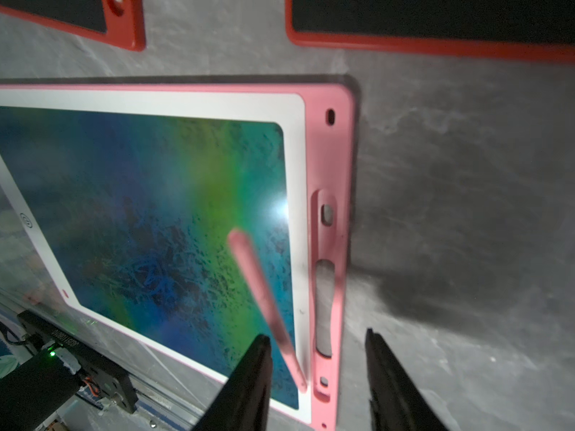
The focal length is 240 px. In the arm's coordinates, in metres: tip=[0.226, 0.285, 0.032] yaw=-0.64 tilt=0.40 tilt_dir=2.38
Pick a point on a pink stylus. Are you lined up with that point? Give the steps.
Pink stylus: at (241, 247)
Where the gripper would land: (325, 304)
Error right in the image ≈ -0.042 m
Error up in the image ≈ 0.023 m
Image right, in the arm's axes = (cos(yaw), sin(yaw)) = (cos(-0.64), sin(-0.64)) = (0.802, -0.597)
Image up, in the arm's axes = (-sin(yaw), cos(yaw)) = (0.597, 0.802)
Move = error right · image right + error up · image up = -0.042 · (0.802, -0.597) + 0.023 · (0.597, 0.802) = (-0.020, 0.044) m
Goal = tip + move = (0.226, 0.285) + (-0.020, 0.044) = (0.206, 0.329) m
Length of the move = √((-0.020)² + 0.044²) = 0.048 m
Lined up (within 0.02 m)? 0.048 ≥ 0.02, so no
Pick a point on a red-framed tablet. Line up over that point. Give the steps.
Red-framed tablet: at (110, 21)
Where the gripper would land: (325, 304)
Error right in the image ≈ -0.089 m
Error up in the image ≈ 0.111 m
Image right, in the arm's axes = (cos(yaw), sin(yaw)) = (cos(-0.64), sin(-0.64)) = (0.802, -0.597)
Image up, in the arm's axes = (-sin(yaw), cos(yaw)) = (0.597, 0.802)
Move = error right · image right + error up · image up = -0.089 · (0.802, -0.597) + 0.111 · (0.597, 0.802) = (-0.005, 0.142) m
Goal = tip + move = (0.226, 0.285) + (-0.005, 0.142) = (0.221, 0.427) m
Length of the move = √((-0.005)² + 0.142²) = 0.142 m
Lined up before the move (within 0.02 m)? 0.142 ≥ 0.02, so no
